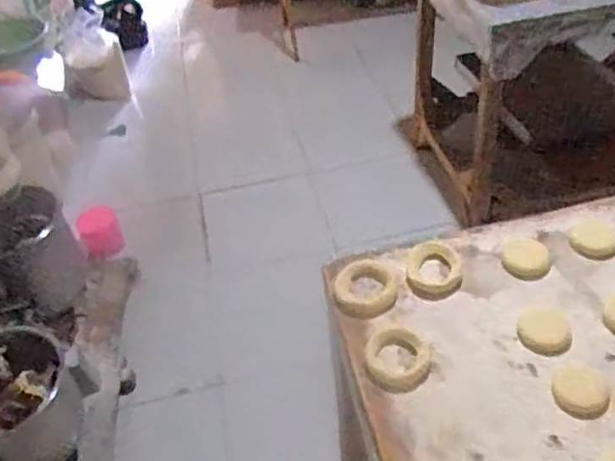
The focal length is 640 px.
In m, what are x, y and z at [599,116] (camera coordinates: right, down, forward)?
(0.922, -0.361, 1.970)

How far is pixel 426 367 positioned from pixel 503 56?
1.120 m

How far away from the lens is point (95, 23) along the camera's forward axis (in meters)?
2.597

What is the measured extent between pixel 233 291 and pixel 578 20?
4.069ft

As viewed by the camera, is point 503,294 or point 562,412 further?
point 503,294

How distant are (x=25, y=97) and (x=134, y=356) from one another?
1.046 metres

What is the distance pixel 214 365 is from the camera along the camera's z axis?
6.186ft

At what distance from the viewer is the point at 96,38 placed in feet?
8.437

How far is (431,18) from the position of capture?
2042mm

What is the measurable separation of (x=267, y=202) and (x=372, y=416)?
5.452 feet

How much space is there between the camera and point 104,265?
1971mm

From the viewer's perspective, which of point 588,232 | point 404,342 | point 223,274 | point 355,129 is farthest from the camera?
point 355,129

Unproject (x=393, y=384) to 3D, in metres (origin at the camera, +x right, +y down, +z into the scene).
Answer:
(0.077, 0.138, 0.567)

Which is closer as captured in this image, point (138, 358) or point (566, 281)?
point (566, 281)

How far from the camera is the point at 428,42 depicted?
2.090 metres

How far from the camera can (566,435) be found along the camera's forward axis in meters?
0.511

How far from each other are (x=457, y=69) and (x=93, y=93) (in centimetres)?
145.4

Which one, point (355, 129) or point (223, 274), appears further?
point (355, 129)

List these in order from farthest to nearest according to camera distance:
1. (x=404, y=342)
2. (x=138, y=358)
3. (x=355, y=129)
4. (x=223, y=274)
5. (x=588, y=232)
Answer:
(x=355, y=129)
(x=223, y=274)
(x=138, y=358)
(x=588, y=232)
(x=404, y=342)

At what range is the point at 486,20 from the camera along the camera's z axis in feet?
5.023

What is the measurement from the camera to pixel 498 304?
2.011 ft

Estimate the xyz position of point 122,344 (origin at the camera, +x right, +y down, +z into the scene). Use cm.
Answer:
(-52.6, 32.5, 182.7)

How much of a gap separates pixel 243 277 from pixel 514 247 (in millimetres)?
1464
